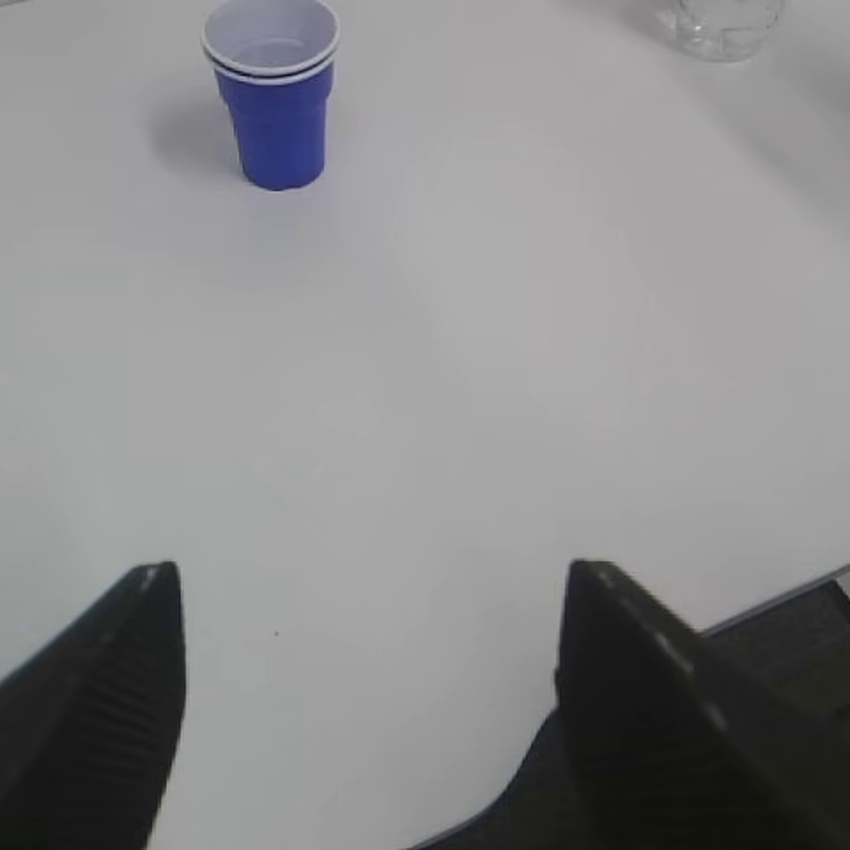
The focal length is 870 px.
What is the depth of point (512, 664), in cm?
35.3
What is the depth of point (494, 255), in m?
0.480
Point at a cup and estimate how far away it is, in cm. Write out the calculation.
Pixel: (271, 92)
Opposite edges: (220, 95), (330, 95)
Size in pixels = 330 - 220 = 110 px
True size: about 5.8 cm
Depth = focal length * true size / size in pixels = 870 * 5.8 / 110 = 45.9 cm
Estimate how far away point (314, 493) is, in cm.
39.6
